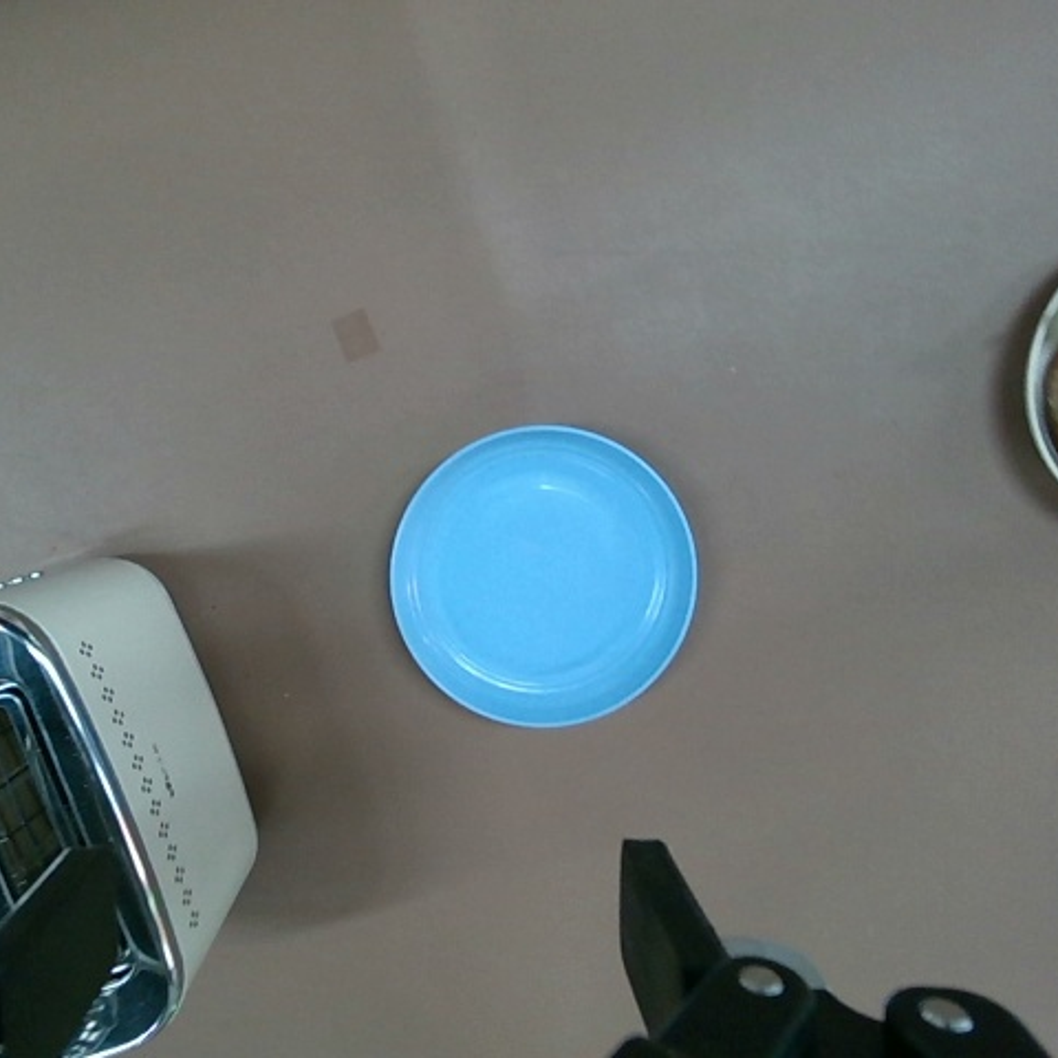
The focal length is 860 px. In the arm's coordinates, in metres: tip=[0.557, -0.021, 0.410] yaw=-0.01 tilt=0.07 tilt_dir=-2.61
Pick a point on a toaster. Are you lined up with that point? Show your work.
Toaster: at (20, 721)
Where the gripper would land: (448, 555)
Gap right in the image ~ -0.203 m
Gap up in the image ~ -0.054 m
Image right, in the arm's axes = (cos(yaw), sin(yaw)) = (cos(-0.01), sin(-0.01)) = (1.000, -0.010)
Image up, in the arm's axes = (-sin(yaw), cos(yaw)) = (0.010, 1.000)
Move = gap right * image right + gap up * image up = -0.203 * (1.000, -0.010) + (-0.054) * (0.010, 1.000) = (-0.204, -0.052) m
New position = tip + move = (0.557, -0.021) + (-0.204, -0.052) = (0.353, -0.073) m
Distance to move = sqrt((-0.204)**2 + (-0.052)**2) = 0.211 m
Lined up (within 0.02 m)? 0.211 >= 0.02, so no
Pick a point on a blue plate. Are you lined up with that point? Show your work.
Blue plate: at (545, 545)
Where the gripper would land: (448, 555)
Gap right in the image ~ 0.065 m
Gap up in the image ~ 0.006 m
Image right, in the arm's axes = (cos(yaw), sin(yaw)) = (cos(-0.01), sin(-0.01)) = (1.000, -0.010)
Image up, in the arm's axes = (-sin(yaw), cos(yaw)) = (0.010, 1.000)
Move = gap right * image right + gap up * image up = 0.065 * (1.000, -0.010) + 0.006 * (0.010, 1.000) = (0.065, 0.005) m
New position = tip + move = (0.557, -0.021) + (0.065, 0.005) = (0.622, -0.016) m
Distance to move = sqrt(0.065**2 + 0.005**2) = 0.065 m
Lined up (within 0.02 m)? 0.065 >= 0.02, so no
